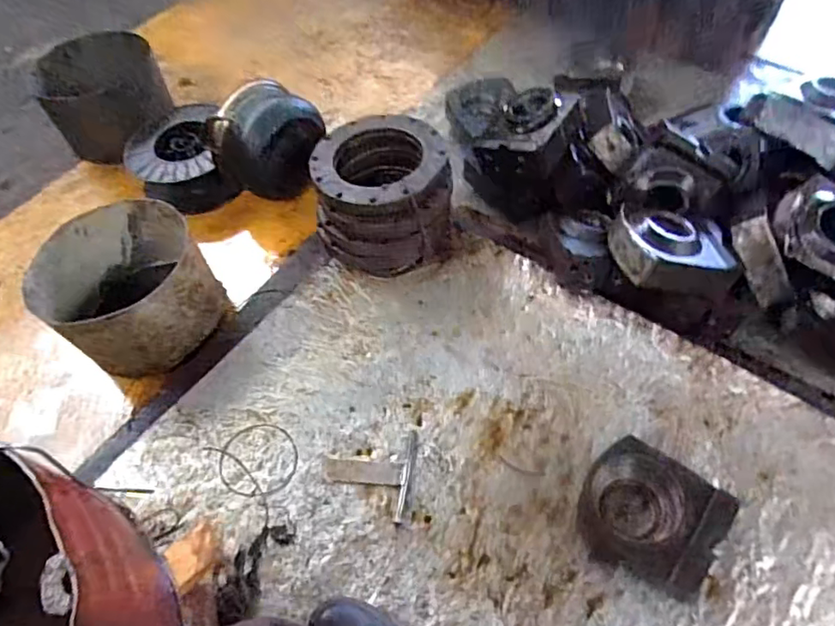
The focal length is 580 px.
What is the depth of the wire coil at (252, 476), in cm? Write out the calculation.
Edges: (203, 448), (269, 512)
True span parallel to the image plane ≈ 14.6 cm
Span in the image = √((269 − 203)² + (512 − 448)²) = 92 px
Depth = focal length × true span / span in the image = 580 × 14.6 / 92 = 92.0 cm
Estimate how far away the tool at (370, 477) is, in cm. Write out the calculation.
Edges: (322, 466), (416, 466)
True span parallel to the image plane ≈ 14.8 cm
Span in the image = 416 − 322 = 94 px
Depth = focal length × true span / span in the image = 580 × 14.8 / 94 = 91.3 cm
